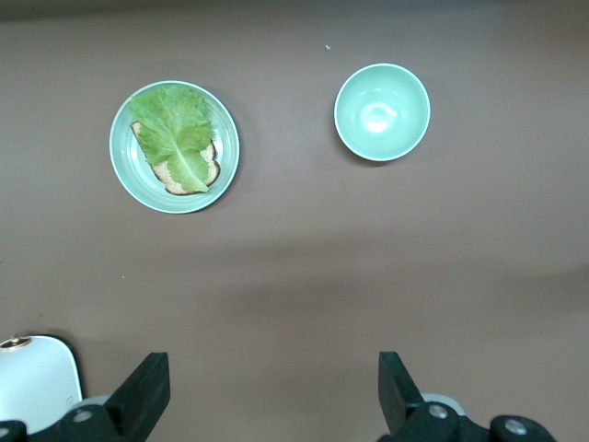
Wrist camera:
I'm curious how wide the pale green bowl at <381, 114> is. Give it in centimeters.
Something like 13.5 centimeters.

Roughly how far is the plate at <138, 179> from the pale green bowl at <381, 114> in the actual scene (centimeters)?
39.1 centimeters or so.

